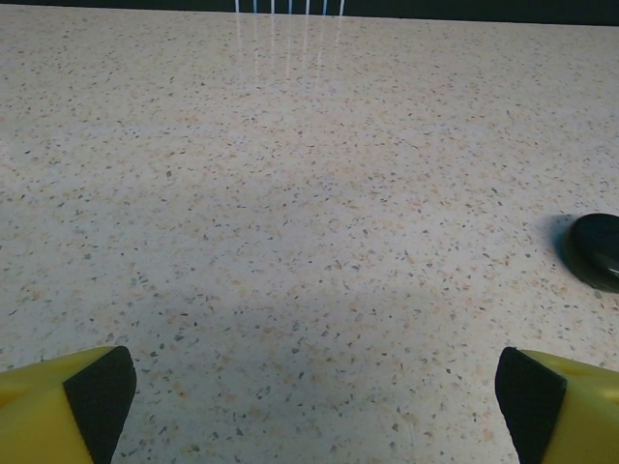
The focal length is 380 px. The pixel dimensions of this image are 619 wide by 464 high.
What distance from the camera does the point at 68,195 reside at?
21.8cm

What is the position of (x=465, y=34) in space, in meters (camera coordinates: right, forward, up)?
(0.168, 0.401, 0.212)

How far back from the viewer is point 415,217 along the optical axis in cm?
22.8

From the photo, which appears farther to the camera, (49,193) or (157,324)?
(49,193)

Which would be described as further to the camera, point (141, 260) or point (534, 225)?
point (534, 225)

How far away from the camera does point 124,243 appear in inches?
7.90

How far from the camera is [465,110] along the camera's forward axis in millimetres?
306

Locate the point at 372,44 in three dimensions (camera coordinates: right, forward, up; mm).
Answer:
(62, 368, 183)

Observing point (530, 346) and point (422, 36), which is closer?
point (530, 346)

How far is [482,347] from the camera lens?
0.179 metres

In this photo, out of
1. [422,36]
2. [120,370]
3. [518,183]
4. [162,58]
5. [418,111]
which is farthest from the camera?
[422,36]

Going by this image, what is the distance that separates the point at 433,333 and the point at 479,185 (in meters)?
0.119

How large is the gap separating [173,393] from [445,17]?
17.98 inches

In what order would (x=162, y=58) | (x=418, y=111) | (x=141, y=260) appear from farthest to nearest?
1. (x=162, y=58)
2. (x=418, y=111)
3. (x=141, y=260)

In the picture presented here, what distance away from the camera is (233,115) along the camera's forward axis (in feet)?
0.914

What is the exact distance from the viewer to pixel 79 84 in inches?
11.40

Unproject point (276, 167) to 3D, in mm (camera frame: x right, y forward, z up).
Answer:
(-22, 246, 42)

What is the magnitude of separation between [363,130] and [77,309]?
212mm

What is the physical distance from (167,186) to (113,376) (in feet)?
0.528

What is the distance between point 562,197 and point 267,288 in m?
0.206

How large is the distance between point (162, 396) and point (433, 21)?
1.461 feet

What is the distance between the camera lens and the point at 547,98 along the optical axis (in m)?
0.330

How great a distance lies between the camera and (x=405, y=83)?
0.326m
